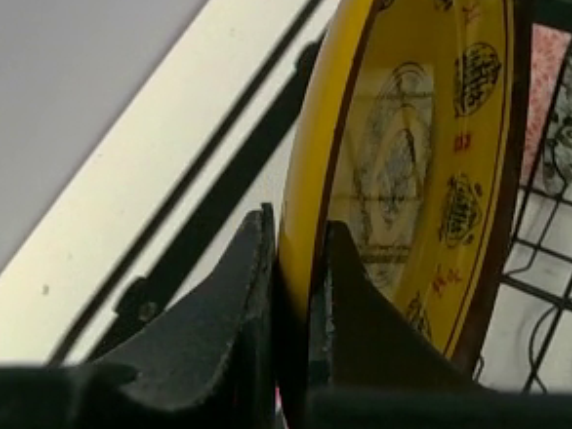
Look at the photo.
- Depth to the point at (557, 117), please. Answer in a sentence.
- From the lens, the point at (557, 117) is about 485 millimeters away.
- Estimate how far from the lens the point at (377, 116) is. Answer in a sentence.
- The point at (377, 116) has a depth from the camera of 178 millimeters.
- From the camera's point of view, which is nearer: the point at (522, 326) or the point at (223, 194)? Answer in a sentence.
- Between the point at (223, 194) and the point at (522, 326), the nearer to the camera turns out to be the point at (223, 194).
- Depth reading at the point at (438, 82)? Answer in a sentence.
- In this image, the depth of the point at (438, 82) is roughly 201 millimeters.
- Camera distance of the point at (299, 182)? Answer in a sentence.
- The camera's distance to the point at (299, 182) comes out to 115 millimeters.
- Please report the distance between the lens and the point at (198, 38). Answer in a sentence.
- The distance between the lens and the point at (198, 38) is 606 millimeters.
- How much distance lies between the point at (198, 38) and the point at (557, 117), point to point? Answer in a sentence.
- The distance of the point at (198, 38) from the point at (557, 117) is about 286 millimeters.
